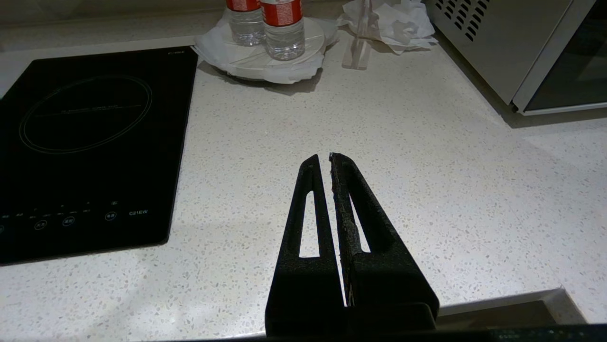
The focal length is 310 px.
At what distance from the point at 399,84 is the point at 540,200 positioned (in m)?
0.27

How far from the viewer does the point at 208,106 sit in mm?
484

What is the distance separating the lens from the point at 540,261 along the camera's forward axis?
12.37 inches

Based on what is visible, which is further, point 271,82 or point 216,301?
point 271,82

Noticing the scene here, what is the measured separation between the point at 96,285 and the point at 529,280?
1.427ft

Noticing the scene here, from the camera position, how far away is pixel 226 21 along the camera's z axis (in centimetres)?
58.0

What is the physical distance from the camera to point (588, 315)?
28.1 cm

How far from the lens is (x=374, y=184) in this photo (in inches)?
14.99

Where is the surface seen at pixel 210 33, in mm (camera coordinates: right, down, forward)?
(-164, -242, 538)

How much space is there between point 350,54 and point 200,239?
16.78 inches

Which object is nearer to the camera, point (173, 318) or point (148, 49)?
point (173, 318)

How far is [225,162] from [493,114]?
404 mm

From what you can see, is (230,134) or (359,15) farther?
(359,15)

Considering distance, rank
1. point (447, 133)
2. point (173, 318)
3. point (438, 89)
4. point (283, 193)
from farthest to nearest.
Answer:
1. point (438, 89)
2. point (447, 133)
3. point (283, 193)
4. point (173, 318)

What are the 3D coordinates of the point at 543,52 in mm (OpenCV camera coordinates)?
(296, -146, 373)

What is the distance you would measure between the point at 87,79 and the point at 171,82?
153 millimetres

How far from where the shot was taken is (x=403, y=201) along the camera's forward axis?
1.194 ft

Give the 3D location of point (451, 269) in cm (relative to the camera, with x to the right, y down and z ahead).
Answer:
(15.1, 10.0, 31.1)

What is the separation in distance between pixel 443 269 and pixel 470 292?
0.03 metres

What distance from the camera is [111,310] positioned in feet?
0.95

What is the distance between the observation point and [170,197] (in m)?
0.37

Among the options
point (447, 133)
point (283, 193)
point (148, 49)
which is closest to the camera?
point (283, 193)

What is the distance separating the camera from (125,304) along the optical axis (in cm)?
29.4
